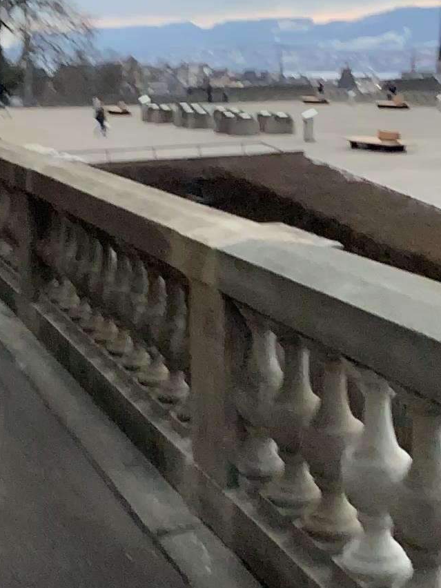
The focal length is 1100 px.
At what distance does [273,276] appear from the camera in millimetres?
3365

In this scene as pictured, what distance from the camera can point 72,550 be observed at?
3.91 m

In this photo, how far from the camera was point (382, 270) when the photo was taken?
3.21 metres

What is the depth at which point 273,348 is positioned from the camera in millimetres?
3709

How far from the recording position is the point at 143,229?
4491 millimetres

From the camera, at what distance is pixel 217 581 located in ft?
12.1

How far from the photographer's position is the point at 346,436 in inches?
128

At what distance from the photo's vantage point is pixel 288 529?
3.57 metres
